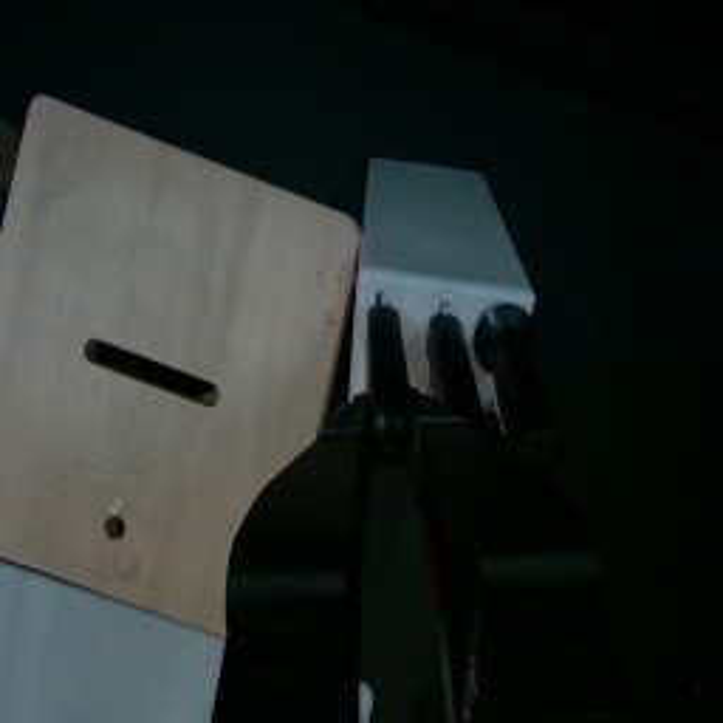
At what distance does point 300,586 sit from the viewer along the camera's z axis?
0.070 metres

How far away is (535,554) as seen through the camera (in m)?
0.071

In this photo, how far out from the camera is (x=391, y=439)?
0.119 metres

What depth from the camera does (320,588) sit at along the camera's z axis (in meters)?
0.070

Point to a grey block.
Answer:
(436, 230)

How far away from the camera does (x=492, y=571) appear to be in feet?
0.234

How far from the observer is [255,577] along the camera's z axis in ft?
0.232
